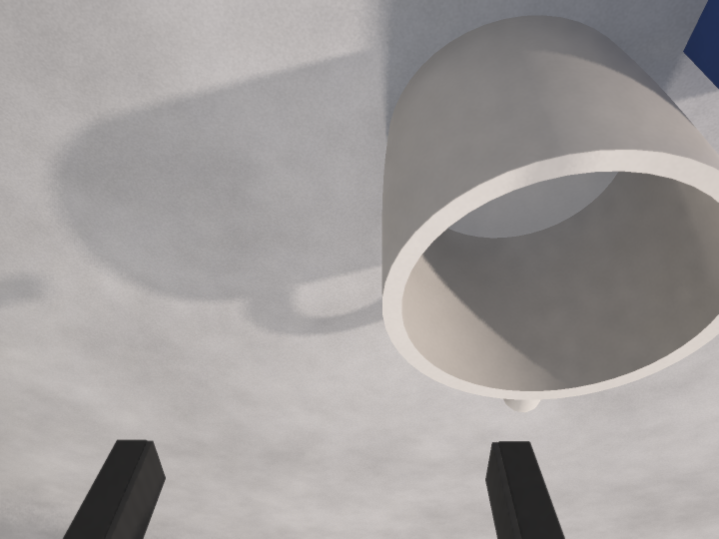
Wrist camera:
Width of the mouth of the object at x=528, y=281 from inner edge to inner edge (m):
0.067
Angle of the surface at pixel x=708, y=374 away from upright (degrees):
90
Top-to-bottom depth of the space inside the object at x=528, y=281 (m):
0.056
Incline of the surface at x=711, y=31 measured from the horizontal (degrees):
90
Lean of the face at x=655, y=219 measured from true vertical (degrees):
2
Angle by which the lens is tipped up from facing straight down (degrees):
45
